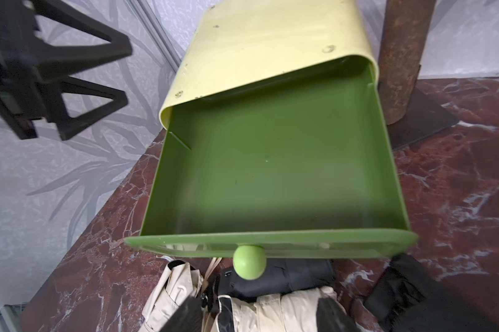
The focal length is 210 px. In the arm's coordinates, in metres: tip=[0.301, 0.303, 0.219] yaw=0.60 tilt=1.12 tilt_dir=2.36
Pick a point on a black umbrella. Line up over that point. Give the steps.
Black umbrella: pixel (283, 276)
Where the gripper would land: (312, 328)
Offset right in the image ≈ -0.029 m
Offset up in the image ≈ 0.051 m
Image right, in the arm's axes = (cos(yaw), sin(yaw)) = (cos(0.60), sin(0.60)) = (0.825, 0.565)
Image up, in the arm's axes = (-sin(yaw), cos(yaw)) = (-0.565, 0.825)
Move = offset right · image right + offset up · image up = -0.029 · (0.825, 0.565) + 0.051 · (-0.565, 0.825) = (-0.053, 0.026) m
Target = tip + move = (0.301, 0.303) + (-0.053, 0.026) = (0.248, 0.329) m
Length of the move = √((-0.053)² + 0.026²) = 0.059 m
Lined up before the move (within 0.02 m)? 0.059 ≥ 0.02, so no
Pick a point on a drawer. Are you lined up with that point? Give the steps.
Drawer: pixel (273, 167)
Where the gripper would land: (312, 328)
Offset right in the image ≈ -0.007 m
Offset up in the image ≈ 0.123 m
Image right, in the arm's axes = (cos(yaw), sin(yaw)) = (cos(0.60), sin(0.60)) = (0.825, 0.565)
Image up, in the arm's axes = (-sin(yaw), cos(yaw)) = (-0.565, 0.825)
Move = offset right · image right + offset up · image up = -0.007 · (0.825, 0.565) + 0.123 · (-0.565, 0.825) = (-0.075, 0.098) m
Target = tip + move = (0.301, 0.303) + (-0.075, 0.098) = (0.226, 0.401) m
Length of the move = √((-0.075)² + 0.098²) = 0.123 m
Lined up (within 0.02 m)? 0.123 ≥ 0.02, so no
